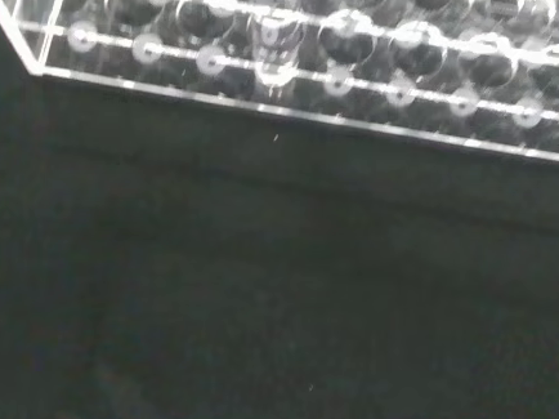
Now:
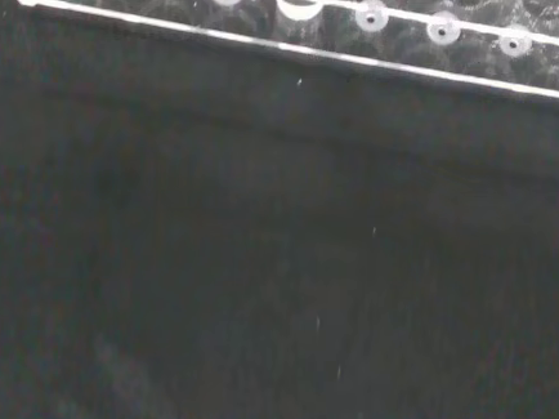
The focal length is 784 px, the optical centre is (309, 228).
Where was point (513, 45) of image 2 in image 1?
[461, 107]
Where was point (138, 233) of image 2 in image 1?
[134, 269]
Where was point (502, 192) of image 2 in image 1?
[454, 232]
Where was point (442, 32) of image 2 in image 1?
[399, 97]
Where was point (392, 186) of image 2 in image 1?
[357, 226]
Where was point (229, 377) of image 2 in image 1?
[214, 394]
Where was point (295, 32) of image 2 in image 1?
[272, 96]
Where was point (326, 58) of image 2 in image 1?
[299, 119]
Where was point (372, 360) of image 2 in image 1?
[340, 379]
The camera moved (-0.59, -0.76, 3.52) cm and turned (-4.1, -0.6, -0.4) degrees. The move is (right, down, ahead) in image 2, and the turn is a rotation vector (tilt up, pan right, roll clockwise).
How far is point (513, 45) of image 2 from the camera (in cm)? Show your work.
In image 1: (461, 107)
Lens distortion: small
With the camera's turn undone = (461, 107) rotated by (4.1, 0.6, 0.4) degrees = (473, 50)
Disparity in x = 473 − 513 = -40 px
Pixels from centre = 473 − 309 = 164 px
Depth = (focal length × move right − pixels from centre × move ahead) ÷ disparity = (784 × (-0.59) − 164 × 3.52) ÷ (-40) = (-462.56 − 577.28) ÷ (-40) = -1039.84 ÷ (-40) = 26.0 cm
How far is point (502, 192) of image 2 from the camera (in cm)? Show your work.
In image 1: (454, 232)
Lens distortion: small
With the camera's turn undone = (454, 232) rotated by (4.1, 0.6, 0.4) degrees = (463, 177)
Disparity in x = 463 − 502 = -39 px
Pixels from centre = 463 − 309 = 154 px
Depth = (focal length × move right − pixels from centre × move ahead) ÷ disparity = (784 × (-0.59) − 154 × 3.52) ÷ (-39) = (-462.56 − 542.08) ÷ (-39) = -1004.64 ÷ (-39) = 25.8 cm
